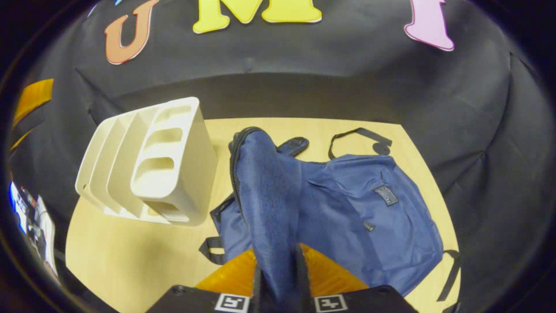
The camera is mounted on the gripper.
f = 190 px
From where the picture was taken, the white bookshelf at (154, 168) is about 317 mm away.
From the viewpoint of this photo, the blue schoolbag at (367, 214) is 298 mm away.
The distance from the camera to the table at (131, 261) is 278 mm.
